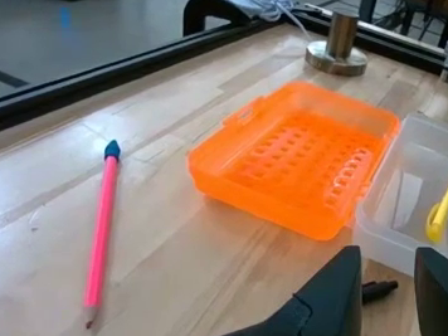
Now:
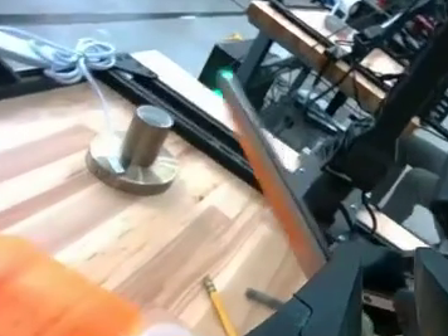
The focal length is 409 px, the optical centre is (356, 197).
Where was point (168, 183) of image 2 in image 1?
[364, 65]
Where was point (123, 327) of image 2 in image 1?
[385, 126]
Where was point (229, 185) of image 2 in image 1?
[404, 69]
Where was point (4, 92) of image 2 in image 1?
[244, 30]
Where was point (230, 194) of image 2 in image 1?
[407, 73]
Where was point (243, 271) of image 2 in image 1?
[440, 112]
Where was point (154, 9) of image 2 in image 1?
hidden
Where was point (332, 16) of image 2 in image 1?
out of view
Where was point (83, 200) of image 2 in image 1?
[318, 80]
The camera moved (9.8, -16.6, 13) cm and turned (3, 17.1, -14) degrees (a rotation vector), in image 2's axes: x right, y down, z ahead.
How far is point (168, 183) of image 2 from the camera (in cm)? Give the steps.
Same point in image 1: (364, 65)
Lens distortion: small
With the camera's turn undone = (364, 65) rotated by (-3, -17.1, 14) degrees = (271, 76)
Disparity in y = 76 - 183 = -107 px
Pixels from centre = 76 - 197 = -121 px
Depth = (focal length * move down - pixels from centre * move ahead) / disparity = (409 * (-16.6) - (-121) * 13) / (-107) = (-6789.4 - (-1573)) / (-107) = -5216.4 / (-107) = 48.8 cm
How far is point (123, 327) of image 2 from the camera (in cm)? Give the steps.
Same point in image 1: (385, 126)
Lens distortion: small
With the camera's turn undone = (385, 126) rotated by (-3, -17.1, 14) degrees = (277, 141)
Disparity in y = 141 - 327 = -186 px
Pixels from centre = 141 - 197 = -56 px
Depth = (focal length * move down - pixels from centre * move ahead) / disparity = (409 * (-16.6) - (-56) * 13) / (-186) = (-6789.4 - (-728)) / (-186) = -6061.4 / (-186) = 32.6 cm
